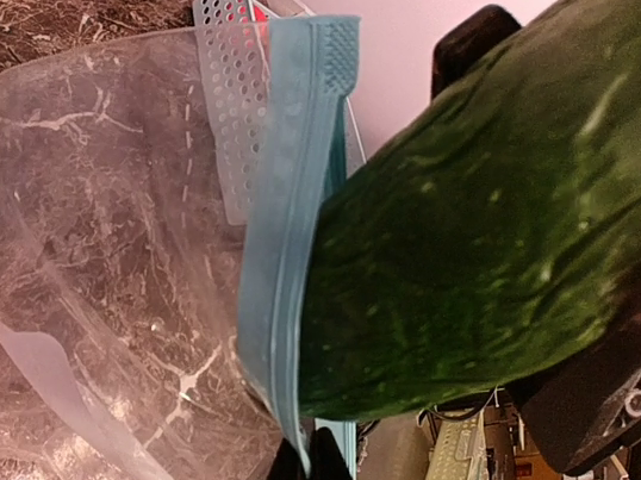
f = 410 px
Estimate how far the spot at pixel x=472, y=2 lies from the spot at pixel x=13, y=116 in the physical scene. I need it in mm. 627 millimeters
camera to the spot at pixel x=472, y=2 distance pls
I need it in mm. 540 millimeters
I wonder if the spot at pixel x=218, y=210 is further away from the camera than the spot at pixel x=145, y=431. Answer yes or no. Yes
Distance between the spot at pixel x=218, y=210 and the spot at pixel x=145, y=431 please
I need it in mm. 210 millimeters
